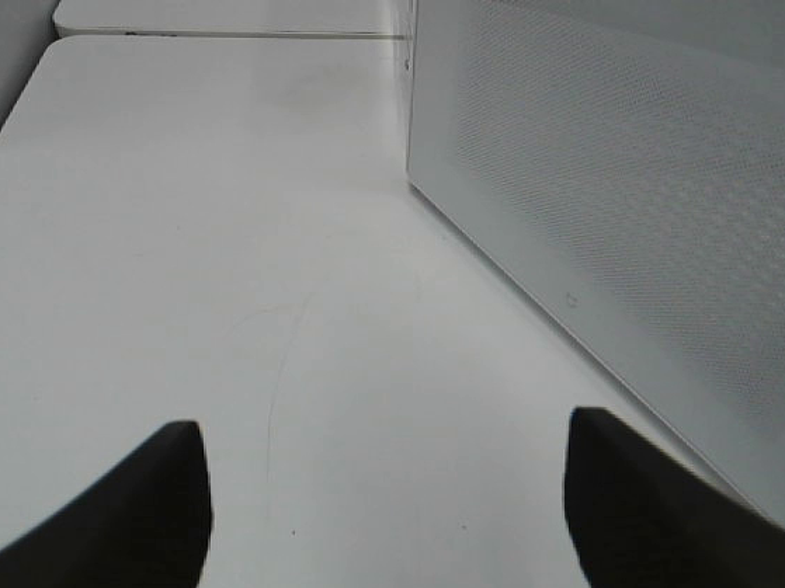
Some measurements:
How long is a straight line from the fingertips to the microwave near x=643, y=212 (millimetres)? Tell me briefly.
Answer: The gap from the gripper tips to the microwave near x=643, y=212 is around 276 millimeters.
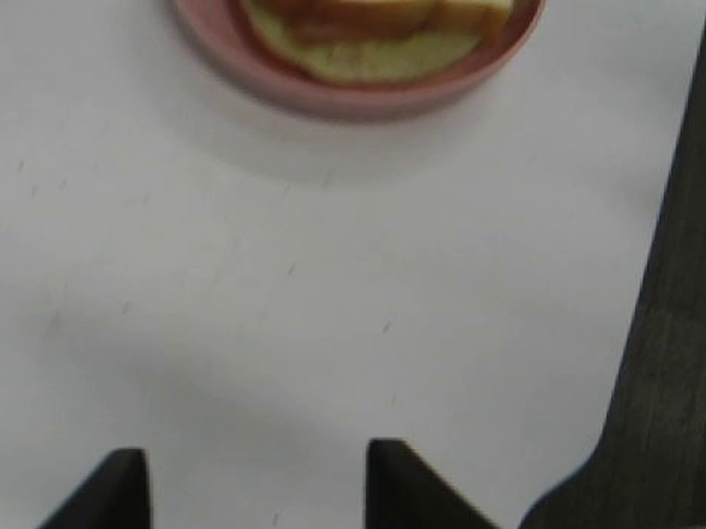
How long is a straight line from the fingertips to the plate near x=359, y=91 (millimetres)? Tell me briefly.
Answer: The gap from the gripper tips to the plate near x=359, y=91 is around 294 millimeters.
